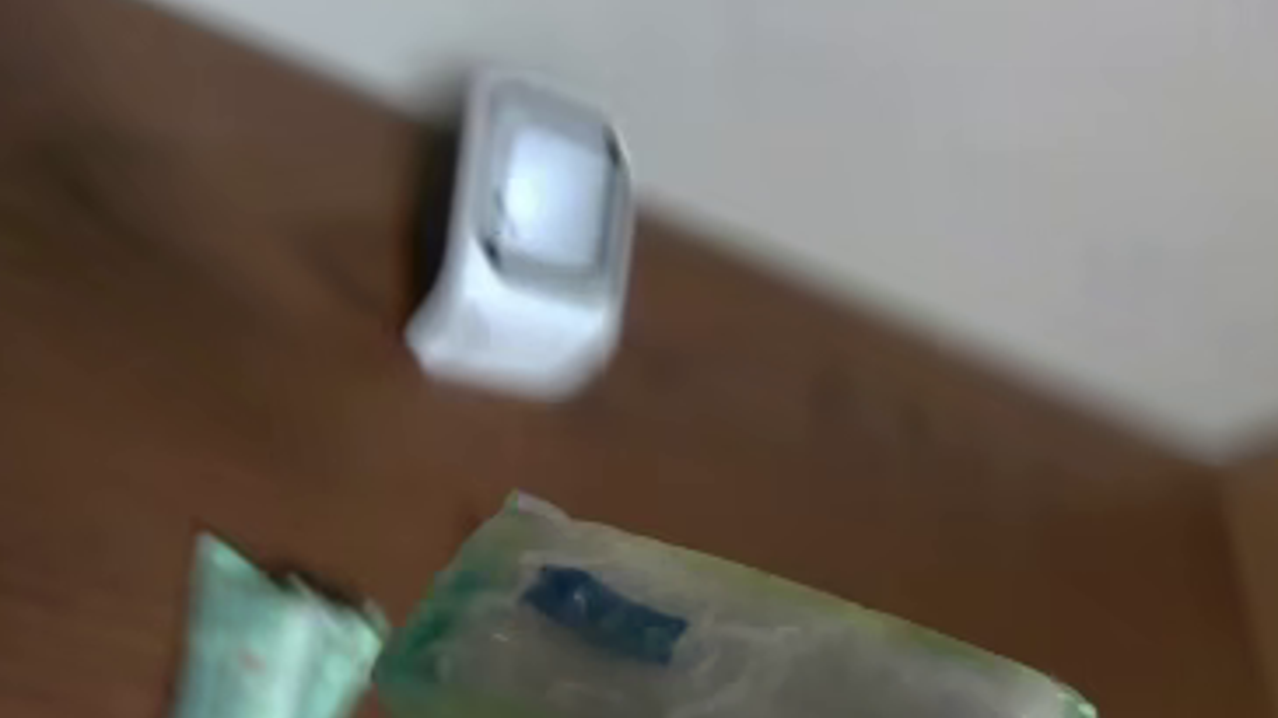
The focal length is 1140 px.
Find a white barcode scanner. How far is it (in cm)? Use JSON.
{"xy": [516, 327], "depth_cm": 52.7}
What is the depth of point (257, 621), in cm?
42.3
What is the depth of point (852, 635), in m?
0.084
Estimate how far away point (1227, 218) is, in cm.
75.7
